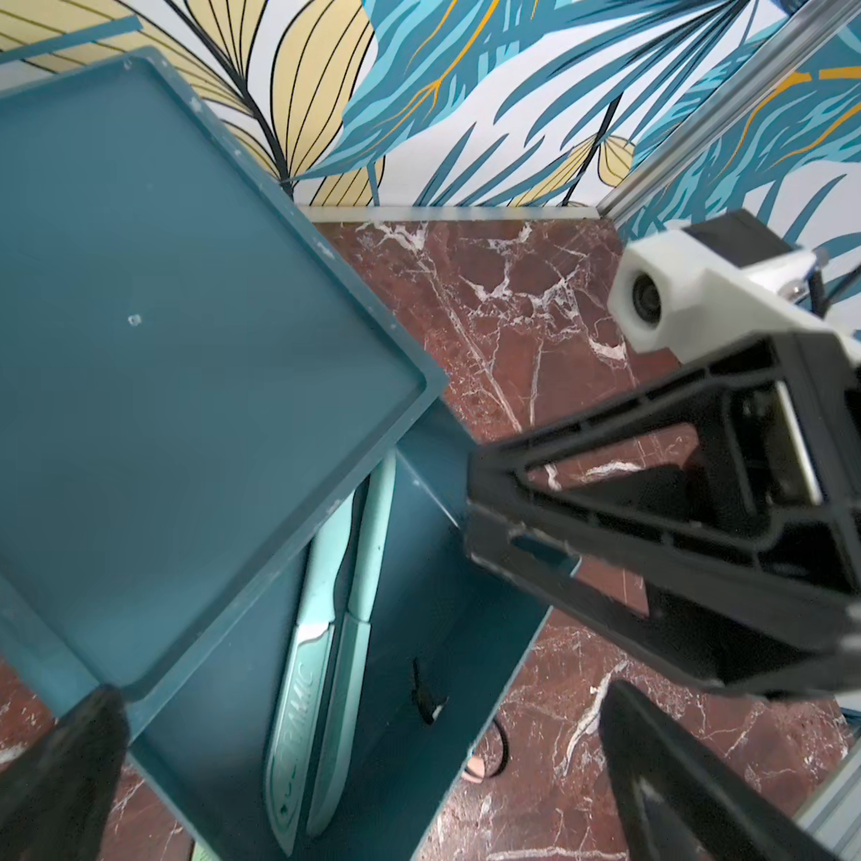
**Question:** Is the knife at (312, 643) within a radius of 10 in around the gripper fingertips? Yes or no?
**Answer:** yes

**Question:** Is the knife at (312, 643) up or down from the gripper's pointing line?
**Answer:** down

